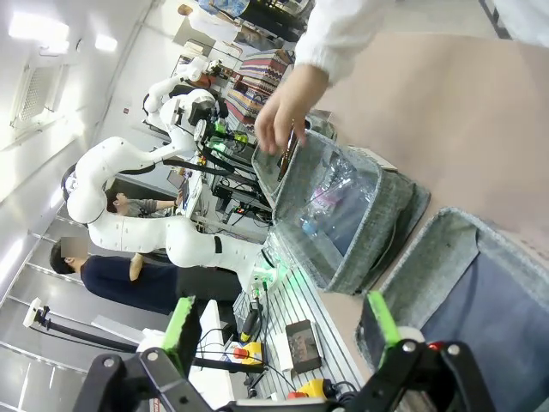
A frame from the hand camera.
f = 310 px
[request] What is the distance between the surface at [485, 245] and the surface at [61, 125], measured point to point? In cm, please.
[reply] 488.3 cm
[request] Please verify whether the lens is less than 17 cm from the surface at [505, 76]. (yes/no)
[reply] no
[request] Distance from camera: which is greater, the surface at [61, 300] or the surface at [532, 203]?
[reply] the surface at [61, 300]
